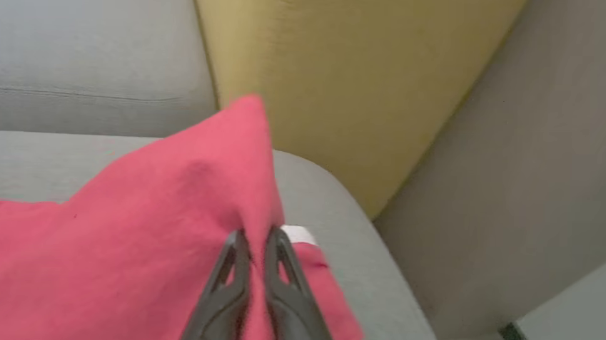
which is nearer, the spot at pixel (385, 100) or the spot at pixel (350, 18) The spot at pixel (350, 18)
What's the range from the camera to the spot at pixel (502, 131)? A rough figure will do. Approx. 19 inches
If I drew a straight line from the spot at pixel (567, 121) to the spot at pixel (340, 318), how long would it be? A rough figure will do. Approx. 14 inches
What's the depth to the spot at pixel (340, 318)? A rough figure will do. Approx. 8 inches
How far from the camera would you say the spot at pixel (122, 78) is? A rough figure will do. Approx. 17 inches
Straight-line distance, the spot at pixel (350, 18) to the spot at pixel (163, 110)? A rough figure will do. Approx. 10 inches
Depth of the spot at pixel (163, 110) from the viewer? A rough figure will do. Approx. 18 inches
